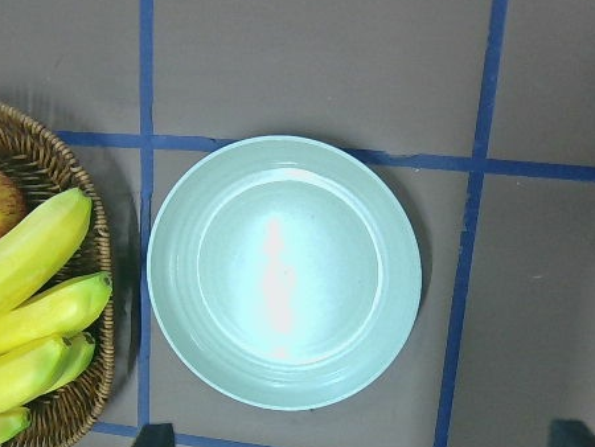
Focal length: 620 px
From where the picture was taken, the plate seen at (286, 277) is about 452 mm away.
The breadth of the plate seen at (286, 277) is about 195 mm.
